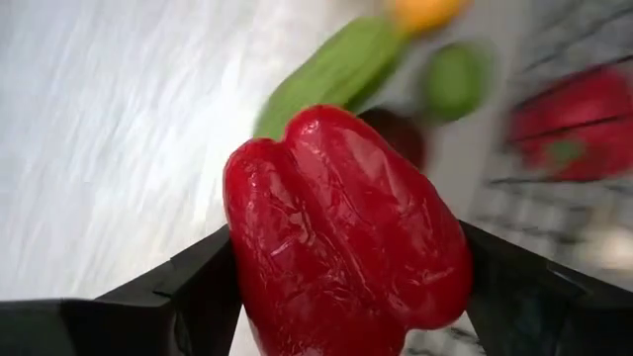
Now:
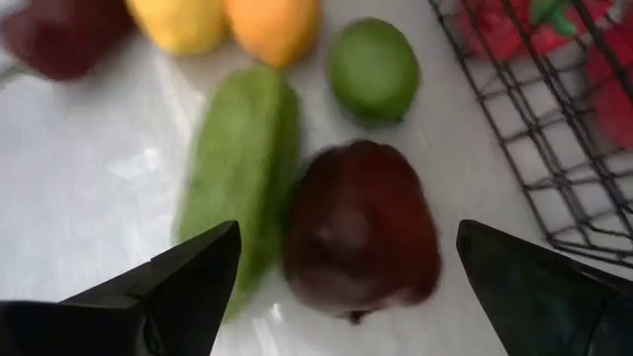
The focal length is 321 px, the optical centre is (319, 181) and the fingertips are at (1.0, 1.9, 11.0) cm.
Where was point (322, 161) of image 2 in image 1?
[376, 115]
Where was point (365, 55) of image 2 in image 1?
[453, 74]
